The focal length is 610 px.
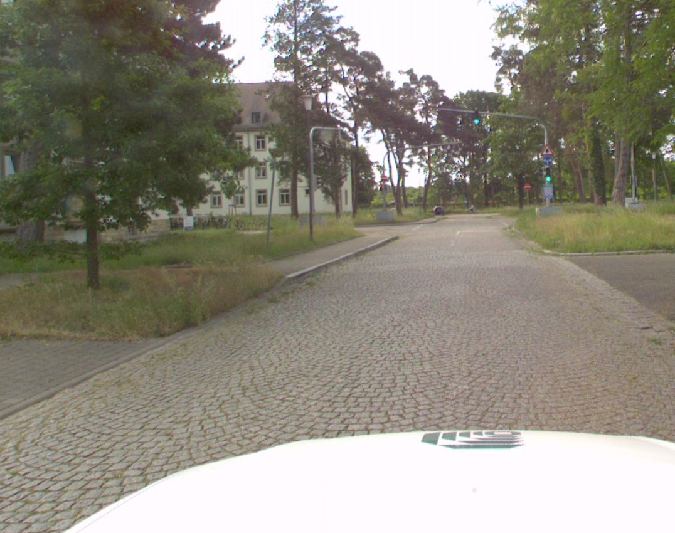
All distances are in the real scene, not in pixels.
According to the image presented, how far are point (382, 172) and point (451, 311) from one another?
50.3 m

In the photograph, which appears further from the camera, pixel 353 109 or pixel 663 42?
pixel 353 109

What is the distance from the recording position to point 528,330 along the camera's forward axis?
6.98 meters

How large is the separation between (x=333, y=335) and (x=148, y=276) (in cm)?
721

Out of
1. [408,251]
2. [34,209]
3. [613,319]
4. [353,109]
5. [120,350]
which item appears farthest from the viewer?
[353,109]

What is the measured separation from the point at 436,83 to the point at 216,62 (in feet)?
228

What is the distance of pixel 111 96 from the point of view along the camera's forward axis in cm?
1144

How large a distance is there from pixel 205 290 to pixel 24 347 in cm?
225

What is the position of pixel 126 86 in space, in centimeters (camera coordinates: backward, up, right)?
(-1155, 320, -360)

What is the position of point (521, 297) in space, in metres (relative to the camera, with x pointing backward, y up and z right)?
(-9.35, -0.50, 2.95)

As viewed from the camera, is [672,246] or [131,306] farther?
[672,246]

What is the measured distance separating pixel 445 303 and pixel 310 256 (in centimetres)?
1003

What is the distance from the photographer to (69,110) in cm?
1157

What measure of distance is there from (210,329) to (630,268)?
28.0 feet

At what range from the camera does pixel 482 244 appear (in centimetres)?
2143

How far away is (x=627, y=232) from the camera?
17.1 m

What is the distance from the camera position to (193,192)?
11509 mm

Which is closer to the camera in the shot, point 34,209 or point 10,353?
point 10,353

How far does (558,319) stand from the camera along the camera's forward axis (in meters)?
7.54

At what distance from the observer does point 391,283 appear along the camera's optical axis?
1186 centimetres

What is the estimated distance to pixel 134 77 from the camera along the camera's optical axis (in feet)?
40.8

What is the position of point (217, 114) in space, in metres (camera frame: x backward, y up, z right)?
(-12.80, 3.06, -2.29)

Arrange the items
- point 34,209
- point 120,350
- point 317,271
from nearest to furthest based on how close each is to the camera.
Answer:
1. point 120,350
2. point 34,209
3. point 317,271
